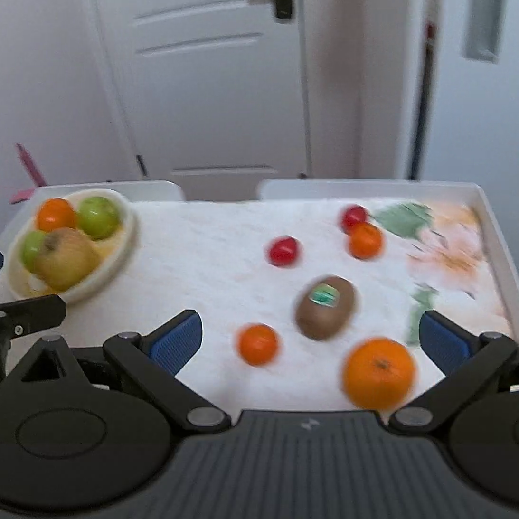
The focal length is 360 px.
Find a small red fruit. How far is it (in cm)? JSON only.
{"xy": [284, 250], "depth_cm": 36.2}
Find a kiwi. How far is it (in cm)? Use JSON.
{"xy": [326, 306], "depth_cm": 29.3}
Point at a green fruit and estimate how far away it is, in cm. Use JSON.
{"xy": [96, 213], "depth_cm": 38.1}
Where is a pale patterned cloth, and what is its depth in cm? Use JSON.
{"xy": [197, 256], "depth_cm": 38.7}
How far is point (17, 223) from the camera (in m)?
0.400
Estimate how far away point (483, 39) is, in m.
0.344
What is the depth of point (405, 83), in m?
0.402
